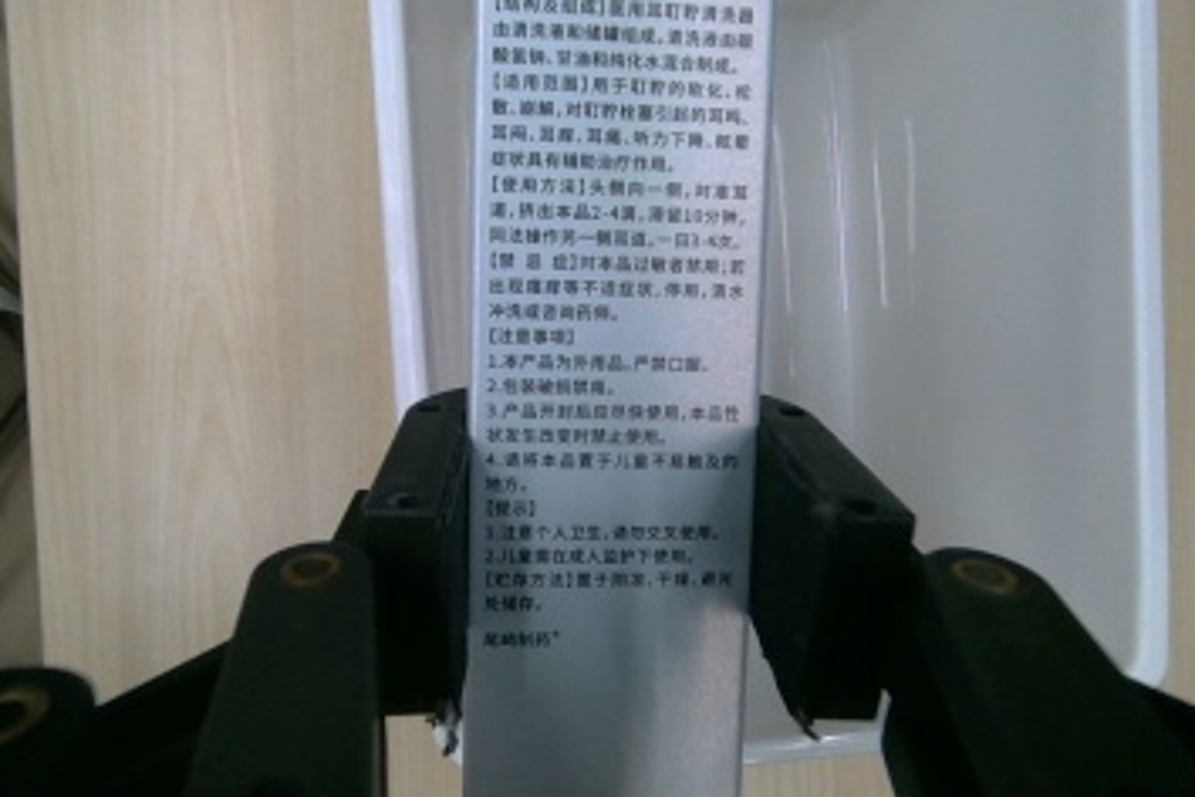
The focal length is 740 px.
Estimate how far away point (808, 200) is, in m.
0.298
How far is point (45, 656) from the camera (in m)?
0.287
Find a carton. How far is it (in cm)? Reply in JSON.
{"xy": [619, 241], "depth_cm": 8.8}
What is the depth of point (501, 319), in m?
0.088
